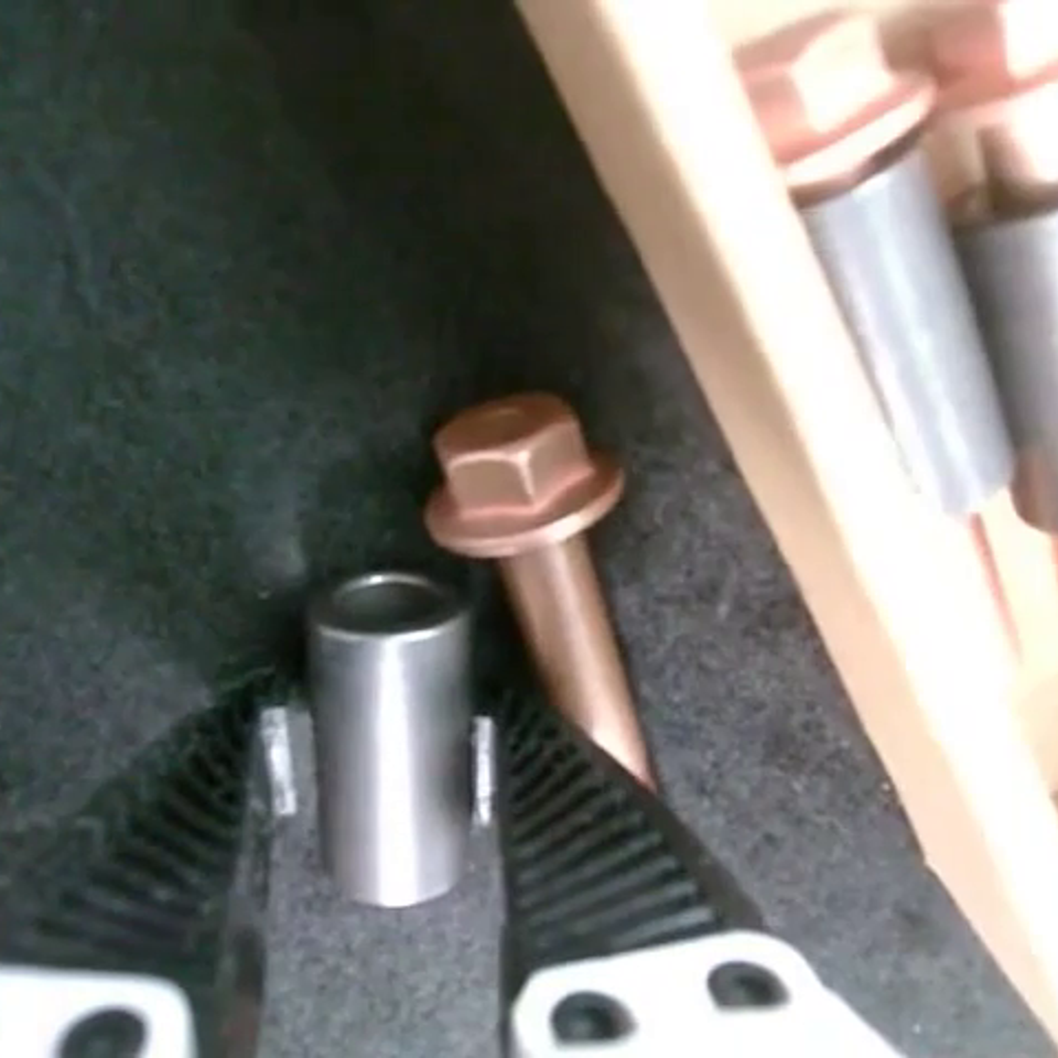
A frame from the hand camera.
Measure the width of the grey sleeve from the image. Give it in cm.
1.7 cm
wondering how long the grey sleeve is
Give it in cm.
3.9 cm
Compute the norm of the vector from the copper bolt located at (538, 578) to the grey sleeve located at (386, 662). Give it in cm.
2.0 cm
